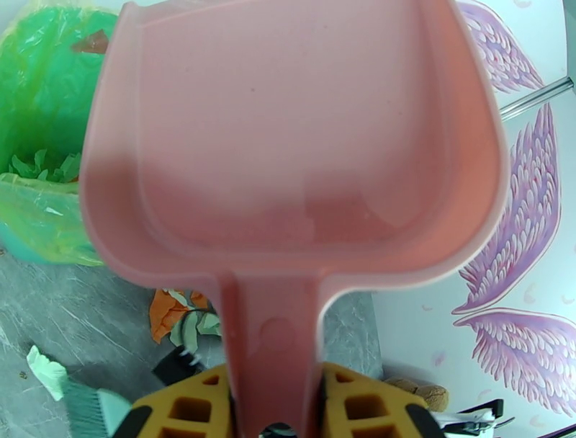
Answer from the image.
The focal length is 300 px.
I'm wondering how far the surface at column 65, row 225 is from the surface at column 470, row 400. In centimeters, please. 100.5
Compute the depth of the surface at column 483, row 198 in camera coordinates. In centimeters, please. 6.7
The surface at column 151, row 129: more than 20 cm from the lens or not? no
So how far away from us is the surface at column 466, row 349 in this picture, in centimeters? 69.7
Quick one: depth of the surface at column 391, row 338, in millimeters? 882
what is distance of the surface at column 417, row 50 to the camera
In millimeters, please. 91
